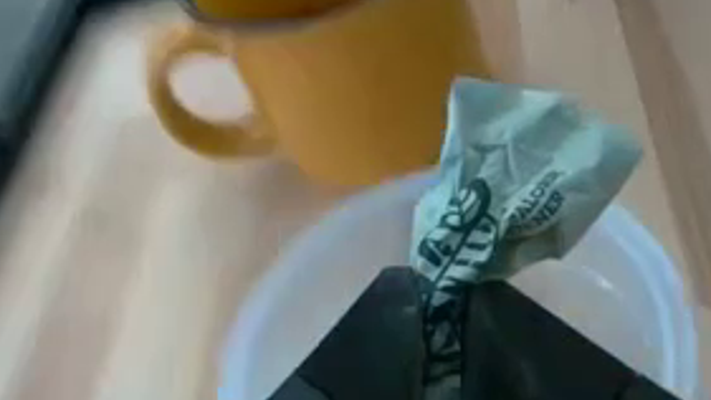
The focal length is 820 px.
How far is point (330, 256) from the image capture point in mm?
216

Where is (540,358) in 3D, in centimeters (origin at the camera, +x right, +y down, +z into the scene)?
(1.8, 1.5, 7.8)

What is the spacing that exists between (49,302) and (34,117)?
5.55 inches

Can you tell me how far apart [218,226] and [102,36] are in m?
0.207

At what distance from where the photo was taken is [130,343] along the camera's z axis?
1.081 ft

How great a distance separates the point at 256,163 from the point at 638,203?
170mm

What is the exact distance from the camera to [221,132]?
0.352 m

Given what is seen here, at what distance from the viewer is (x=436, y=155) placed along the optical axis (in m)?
0.331

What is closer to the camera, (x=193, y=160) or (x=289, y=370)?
(x=289, y=370)

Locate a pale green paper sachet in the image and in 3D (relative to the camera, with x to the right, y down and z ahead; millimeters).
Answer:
[499, 196], at (18, -1, 105)

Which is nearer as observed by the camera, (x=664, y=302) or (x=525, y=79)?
(x=664, y=302)

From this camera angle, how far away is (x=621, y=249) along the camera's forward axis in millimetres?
182

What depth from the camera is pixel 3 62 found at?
247.7 centimetres

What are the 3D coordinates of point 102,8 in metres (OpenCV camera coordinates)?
(-0.163, -0.123, 0.524)

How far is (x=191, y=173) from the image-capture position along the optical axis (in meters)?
0.388

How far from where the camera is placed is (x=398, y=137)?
317mm

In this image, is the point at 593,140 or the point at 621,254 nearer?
the point at 593,140

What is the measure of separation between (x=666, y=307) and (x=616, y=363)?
3.97 inches
